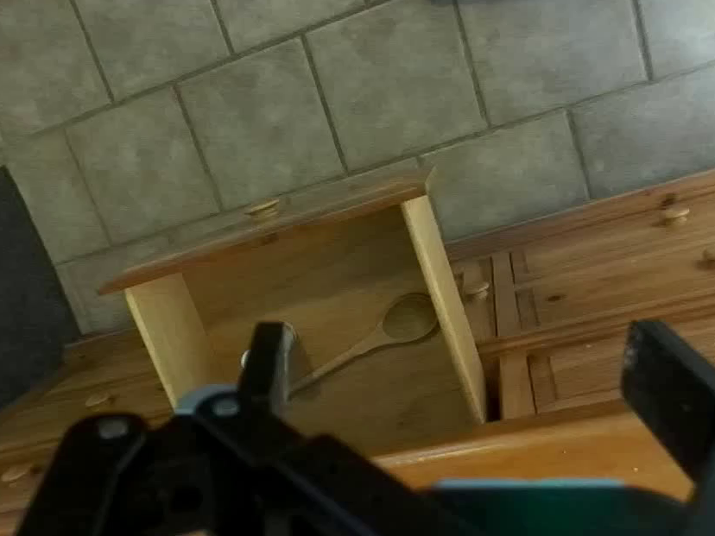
The point at (257,355) appears at a camera distance of 0.5 feet.
The point at (230,82) lies at roughly 4.5 feet from the camera.
Looking at the point at (328,462) and the point at (171,153), the camera sits closer to the point at (328,462).
